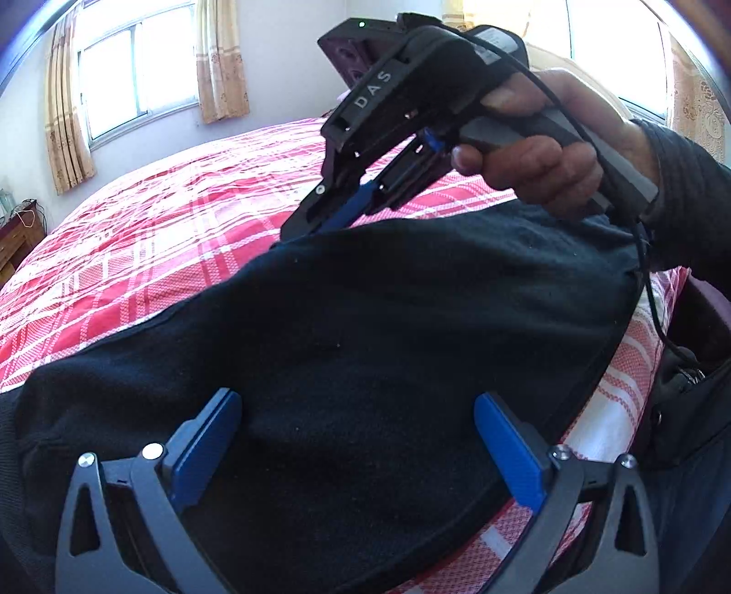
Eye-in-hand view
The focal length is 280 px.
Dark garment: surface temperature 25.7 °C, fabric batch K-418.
[request] camera to the spot at pixel column 485, row 197 longer than camera to the black pants located at column 366, row 329?
[reply] Yes.
[request] Please report how much more distance separates the camera from the spot at pixel column 246, row 227 than from the spot at pixel column 216, row 390. In mm, please.
[reply] Approximately 106 mm.
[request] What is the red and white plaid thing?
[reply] It is a fabric cover spread over a bed.
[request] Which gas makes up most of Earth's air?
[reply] Nitrogen
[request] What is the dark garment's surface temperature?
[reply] 25.7 °C
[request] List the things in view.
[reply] Dark garment, plaid bed cover, grippers, hand, curtains, windows, wooden furniture
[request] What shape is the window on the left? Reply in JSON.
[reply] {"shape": "rectangular"}
[request] Can you tell how far the spot at pixel column 252, row 317 is from the camera, in mm?
[reply] Approximately 125 mm.
